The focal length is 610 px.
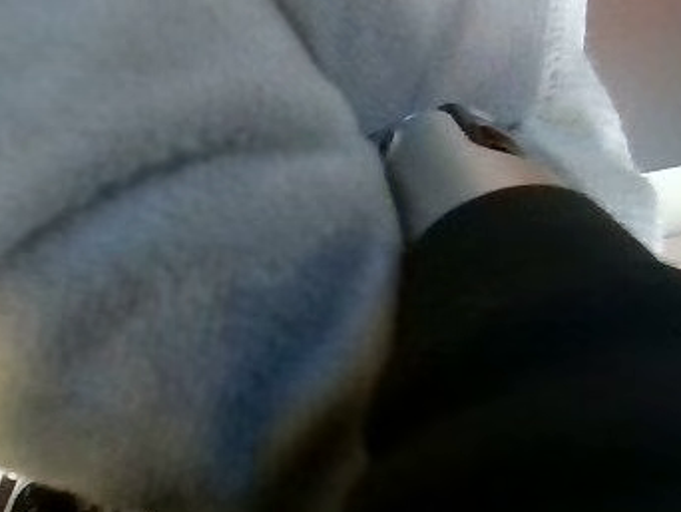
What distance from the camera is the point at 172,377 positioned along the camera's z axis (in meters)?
0.060

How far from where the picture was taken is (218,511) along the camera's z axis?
0.204 ft

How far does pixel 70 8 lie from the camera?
0.192ft

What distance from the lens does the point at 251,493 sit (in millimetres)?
63

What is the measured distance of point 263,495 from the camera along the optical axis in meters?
0.063

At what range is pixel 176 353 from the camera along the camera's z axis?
0.060 m

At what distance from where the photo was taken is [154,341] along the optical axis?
59mm
